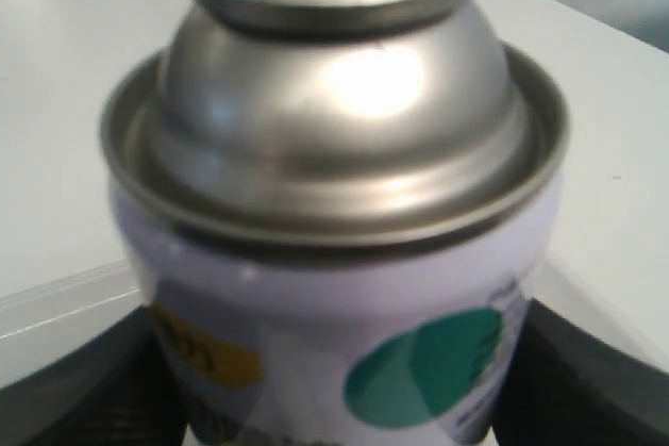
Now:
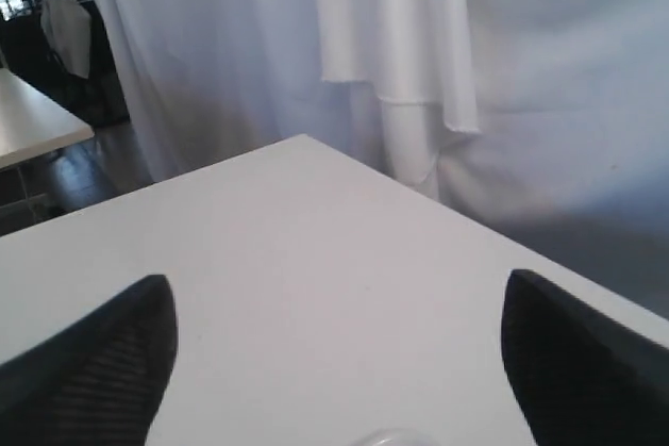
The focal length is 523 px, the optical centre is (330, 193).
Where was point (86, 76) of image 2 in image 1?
out of view
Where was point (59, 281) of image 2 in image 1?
[57, 0]
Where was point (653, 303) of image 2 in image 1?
out of view
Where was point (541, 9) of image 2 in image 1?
out of view
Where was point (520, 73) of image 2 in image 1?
out of view
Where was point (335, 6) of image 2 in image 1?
out of view
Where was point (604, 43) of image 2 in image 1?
out of view
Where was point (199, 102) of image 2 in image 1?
out of view
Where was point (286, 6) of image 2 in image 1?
out of view
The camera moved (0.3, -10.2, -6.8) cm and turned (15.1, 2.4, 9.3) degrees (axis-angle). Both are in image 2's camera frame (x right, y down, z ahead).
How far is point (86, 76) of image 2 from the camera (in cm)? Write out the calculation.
In image 1: out of view, so can't triangulate
Estimated depth ≈ 357.3 cm
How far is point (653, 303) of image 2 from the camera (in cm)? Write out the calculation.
In image 1: out of view, so can't triangulate
Estimated depth ≈ 62.8 cm
